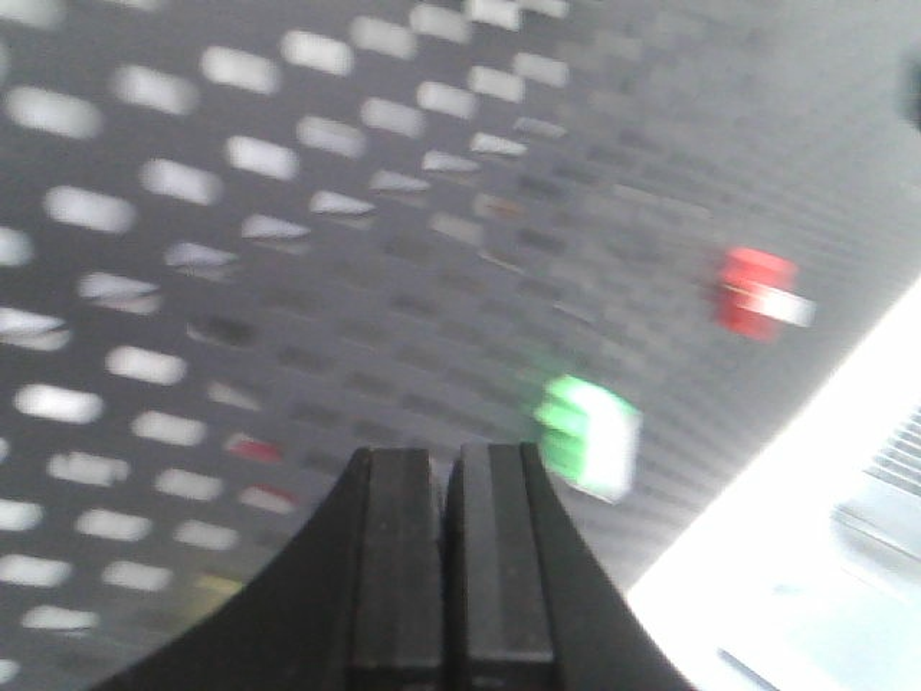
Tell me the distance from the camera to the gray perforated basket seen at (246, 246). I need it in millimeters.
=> 146
